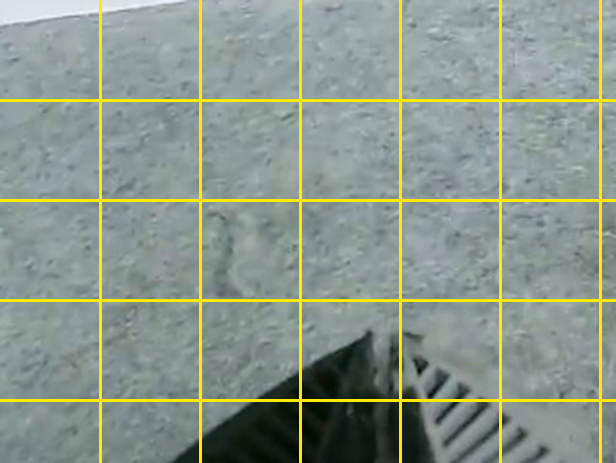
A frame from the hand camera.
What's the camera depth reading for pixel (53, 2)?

49.4 centimetres.

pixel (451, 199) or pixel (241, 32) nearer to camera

Pixel (451, 199).

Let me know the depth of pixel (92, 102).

42.4 centimetres.

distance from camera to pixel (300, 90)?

39.1 centimetres.

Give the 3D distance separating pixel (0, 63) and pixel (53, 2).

4.7 centimetres.

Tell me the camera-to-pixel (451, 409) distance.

11.2 centimetres.

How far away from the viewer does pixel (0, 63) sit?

47.2 centimetres.

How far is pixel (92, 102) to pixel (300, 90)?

10.1 centimetres.

